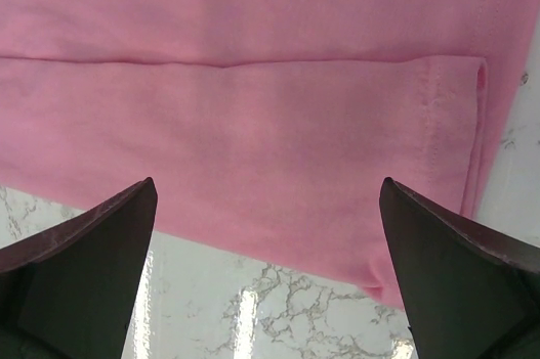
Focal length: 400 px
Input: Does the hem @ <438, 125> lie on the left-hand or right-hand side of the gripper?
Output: Right
